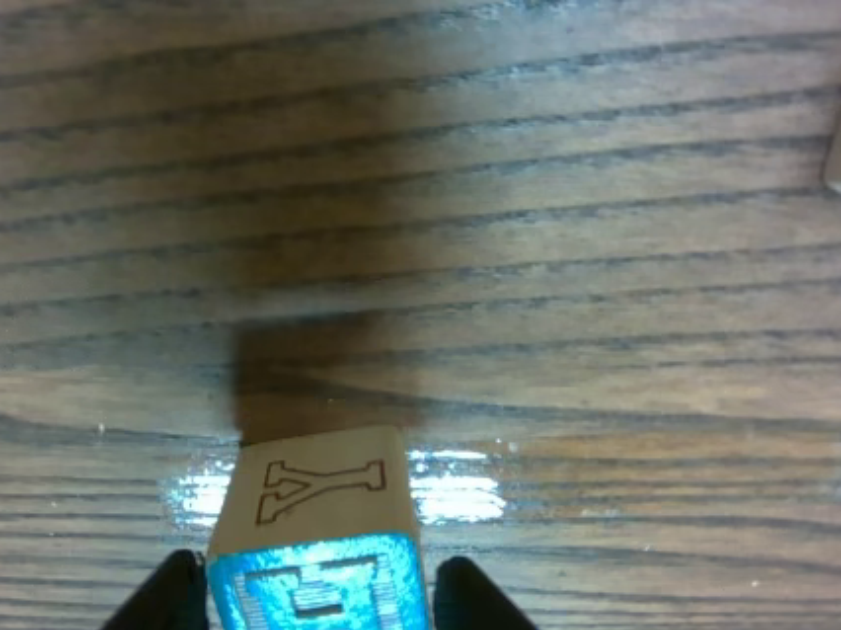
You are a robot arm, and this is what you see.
1. How far should you strafe to line up with the blue-faced cube at column 316, row 579?
0.3 cm to the left
2. Let me know the depth of the blue-faced cube at column 316, row 579.
Options: 2.2 cm | 8.8 cm | 5.6 cm | 3.5 cm
8.8 cm
